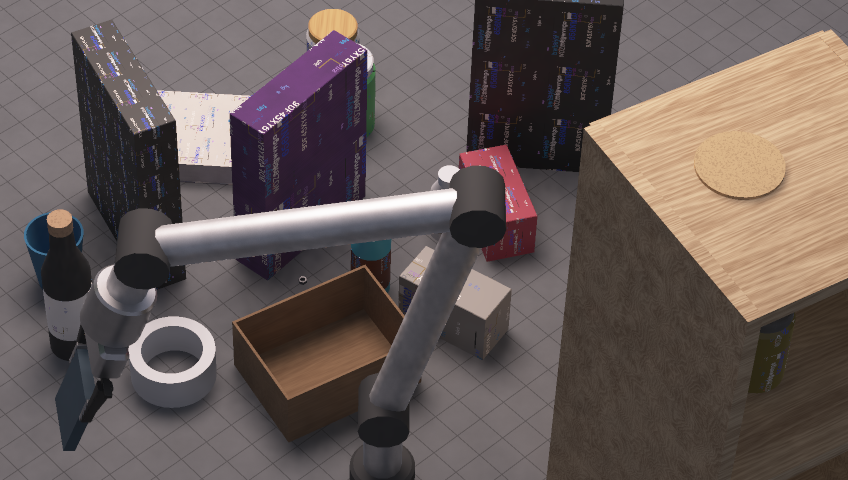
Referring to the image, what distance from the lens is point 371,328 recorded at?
3163mm

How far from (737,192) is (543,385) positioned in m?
0.680

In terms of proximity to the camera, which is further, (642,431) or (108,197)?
(108,197)

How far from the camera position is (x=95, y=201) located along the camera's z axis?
3287 mm

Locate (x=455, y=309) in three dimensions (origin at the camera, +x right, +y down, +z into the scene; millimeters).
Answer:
(39, 86, 3100)

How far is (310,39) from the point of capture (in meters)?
3.397

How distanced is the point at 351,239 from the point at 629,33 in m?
1.009

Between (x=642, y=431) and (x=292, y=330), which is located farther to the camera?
(x=292, y=330)

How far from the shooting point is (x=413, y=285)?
3.118 metres

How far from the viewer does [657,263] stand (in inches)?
99.02

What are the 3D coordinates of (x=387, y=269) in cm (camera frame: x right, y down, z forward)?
(-4.6, 3.7, 316.9)

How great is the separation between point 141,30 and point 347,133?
0.475 meters

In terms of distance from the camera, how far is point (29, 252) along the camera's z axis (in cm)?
313.8

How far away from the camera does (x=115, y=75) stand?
9.989 ft

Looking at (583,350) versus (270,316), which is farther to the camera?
(270,316)

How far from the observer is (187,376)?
3046 mm

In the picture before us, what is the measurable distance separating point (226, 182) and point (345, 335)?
308 mm

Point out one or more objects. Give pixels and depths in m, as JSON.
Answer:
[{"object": "bin", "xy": [316, 350], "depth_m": 3.137}, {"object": "tray", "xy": [74, 399], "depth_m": 2.876}]
